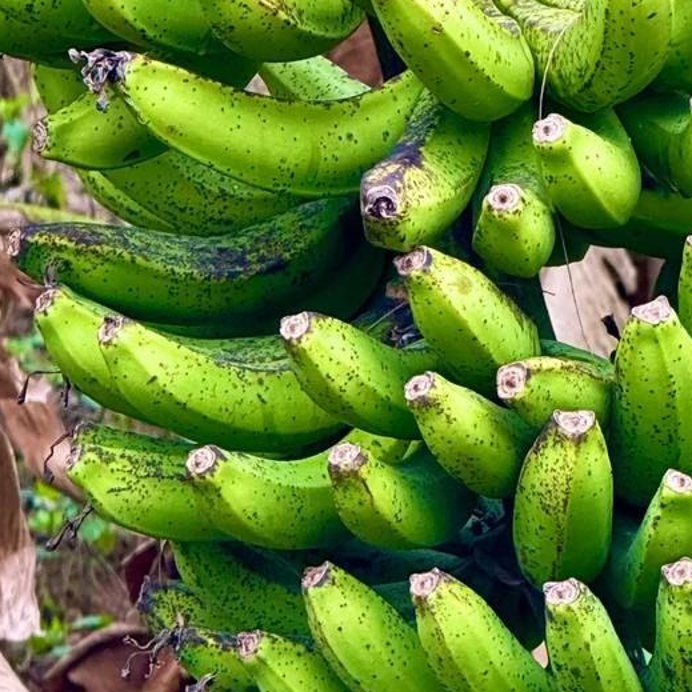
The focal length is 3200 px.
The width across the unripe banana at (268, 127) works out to 0.04 meters.
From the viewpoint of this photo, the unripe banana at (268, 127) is 1.47 meters away.
